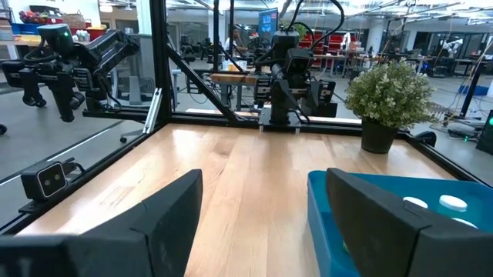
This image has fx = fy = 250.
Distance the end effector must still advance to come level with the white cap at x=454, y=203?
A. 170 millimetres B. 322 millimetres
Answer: A.
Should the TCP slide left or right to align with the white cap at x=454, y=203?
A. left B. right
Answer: B.
